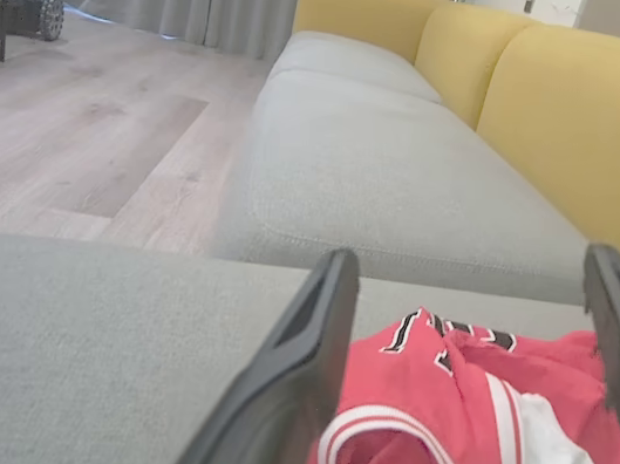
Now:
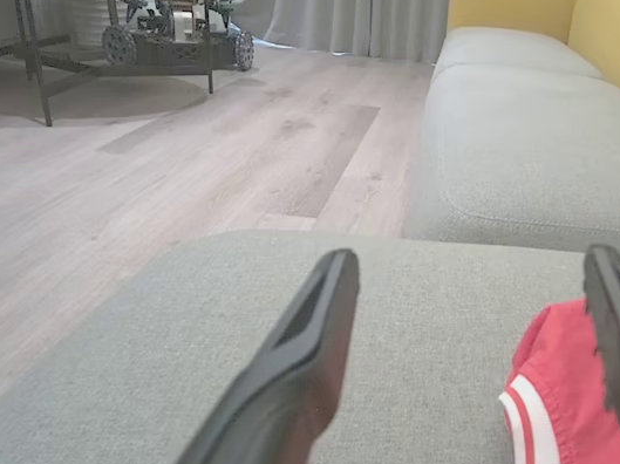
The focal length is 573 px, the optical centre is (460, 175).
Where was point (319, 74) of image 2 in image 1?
[141, 57]
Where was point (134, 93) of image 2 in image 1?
out of view
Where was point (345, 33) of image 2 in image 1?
[178, 16]
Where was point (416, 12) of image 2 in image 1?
[261, 7]
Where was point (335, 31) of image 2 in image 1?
[167, 12]
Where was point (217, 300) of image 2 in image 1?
out of view
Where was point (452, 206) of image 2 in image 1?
[258, 222]
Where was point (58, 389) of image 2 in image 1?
out of view
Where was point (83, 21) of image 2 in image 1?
out of view
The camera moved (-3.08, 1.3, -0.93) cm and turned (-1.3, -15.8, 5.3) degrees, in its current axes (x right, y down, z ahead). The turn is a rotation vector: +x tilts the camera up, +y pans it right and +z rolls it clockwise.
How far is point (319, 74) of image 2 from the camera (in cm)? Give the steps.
In image 1: (141, 57)
Lens distortion: small
Corrected for the turn = (141, 57) rotated by (1.3, 15.8, -5.3) degrees = (315, 77)
Disparity in x = 315 − 319 = -4 px, too small to triangulate
Estimated depth ≈ 292.6 cm
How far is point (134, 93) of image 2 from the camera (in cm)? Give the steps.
In image 1: out of view, so can't triangulate
Estimated depth ≈ 230.6 cm
